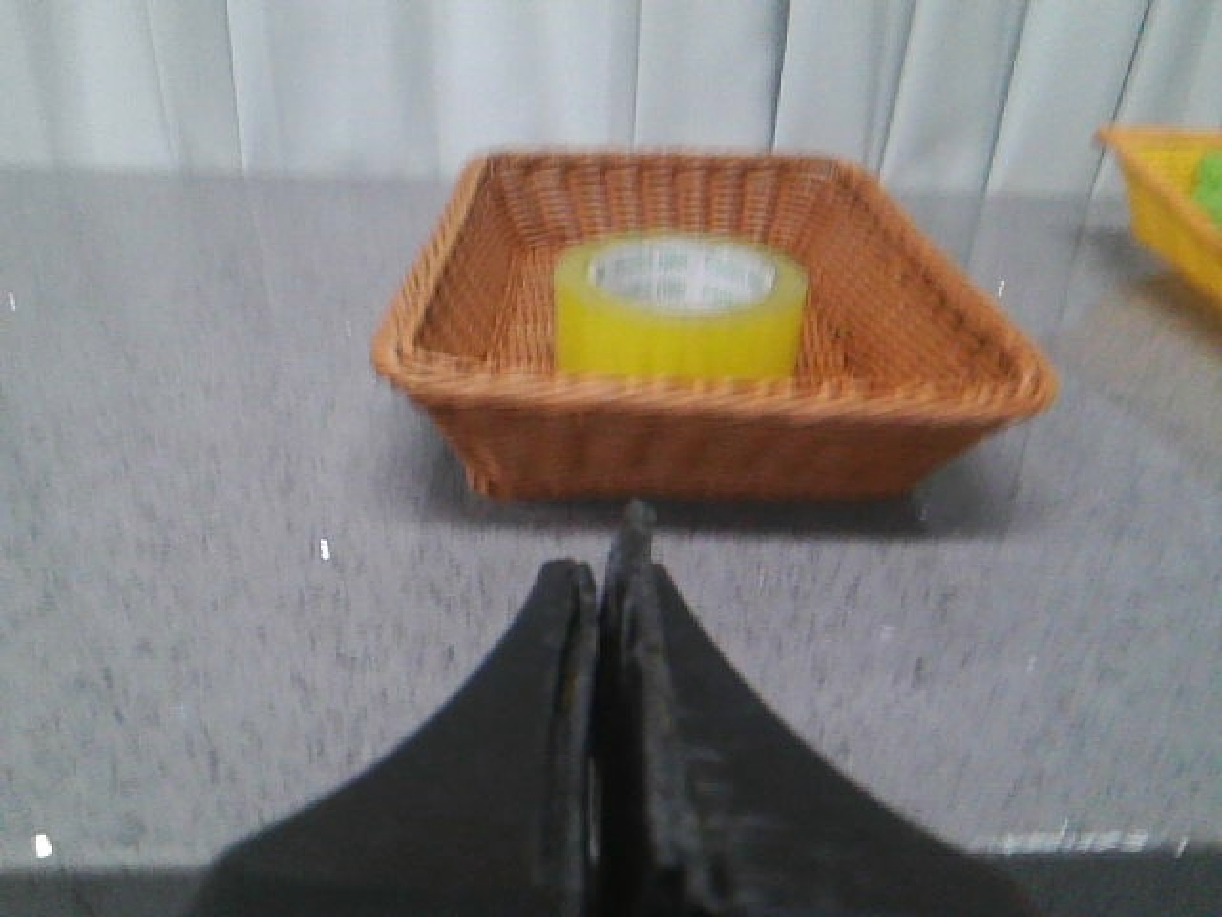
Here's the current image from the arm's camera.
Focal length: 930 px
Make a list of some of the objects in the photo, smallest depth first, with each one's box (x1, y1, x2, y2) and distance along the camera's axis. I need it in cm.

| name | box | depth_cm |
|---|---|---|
| yellow tape roll | [554, 233, 808, 380] | 36.7 |
| brown wicker basket | [372, 153, 1056, 499] | 41.5 |
| yellow basket | [1098, 126, 1222, 308] | 64.1 |

